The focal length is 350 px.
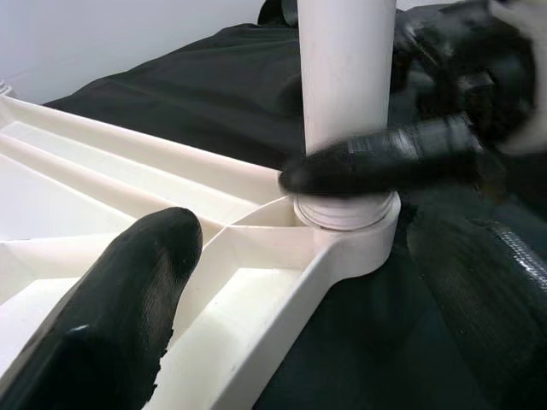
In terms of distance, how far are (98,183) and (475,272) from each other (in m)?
0.242

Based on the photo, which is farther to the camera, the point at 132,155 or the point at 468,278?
the point at 132,155

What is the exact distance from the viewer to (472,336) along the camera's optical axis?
2.89 inches

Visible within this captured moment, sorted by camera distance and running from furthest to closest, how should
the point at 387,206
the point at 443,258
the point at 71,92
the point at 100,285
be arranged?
1. the point at 71,92
2. the point at 387,206
3. the point at 443,258
4. the point at 100,285

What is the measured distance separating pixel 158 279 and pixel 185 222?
2.2cm

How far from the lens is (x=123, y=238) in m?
0.074

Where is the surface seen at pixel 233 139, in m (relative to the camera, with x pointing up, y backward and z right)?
(0.057, -0.309, -0.039)

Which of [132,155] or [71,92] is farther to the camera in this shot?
[71,92]

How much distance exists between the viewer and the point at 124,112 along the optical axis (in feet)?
1.260

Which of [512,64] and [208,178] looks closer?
[512,64]

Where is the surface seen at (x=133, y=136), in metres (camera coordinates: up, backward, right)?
(0.053, -0.270, -0.112)

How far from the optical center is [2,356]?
16.1cm

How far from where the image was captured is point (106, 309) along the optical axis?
0.059m

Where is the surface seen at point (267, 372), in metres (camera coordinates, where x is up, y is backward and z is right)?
(-0.071, -0.147, -0.004)

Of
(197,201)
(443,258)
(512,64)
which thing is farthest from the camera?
(197,201)

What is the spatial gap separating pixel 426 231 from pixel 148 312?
0.069m

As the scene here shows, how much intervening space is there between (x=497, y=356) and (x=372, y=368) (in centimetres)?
10.0

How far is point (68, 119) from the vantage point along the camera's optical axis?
305mm

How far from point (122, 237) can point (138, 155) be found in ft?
0.720

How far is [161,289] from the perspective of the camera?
7.4 centimetres

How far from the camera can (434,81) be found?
5.80 inches

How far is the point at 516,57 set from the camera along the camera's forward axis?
12.5 centimetres

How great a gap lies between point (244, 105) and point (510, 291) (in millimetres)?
329
